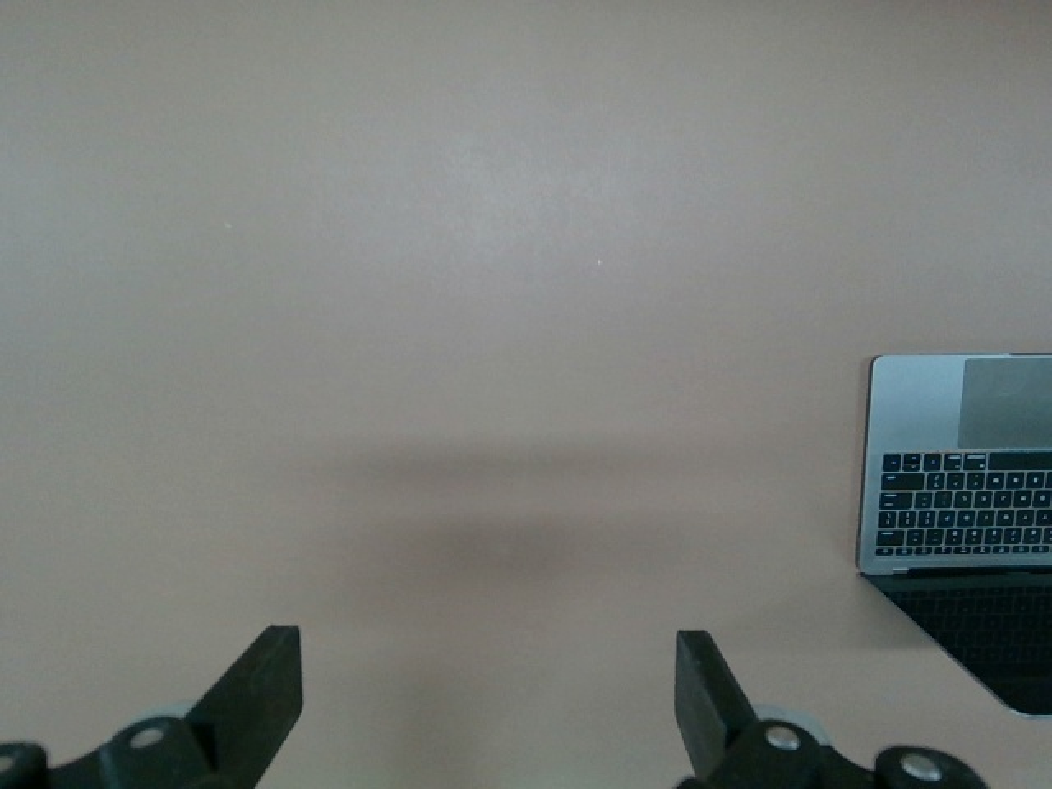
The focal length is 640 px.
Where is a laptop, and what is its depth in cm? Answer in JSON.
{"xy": [955, 516], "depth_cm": 60.1}
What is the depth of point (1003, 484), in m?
0.597
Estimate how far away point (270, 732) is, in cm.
13.4
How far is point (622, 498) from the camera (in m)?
0.601
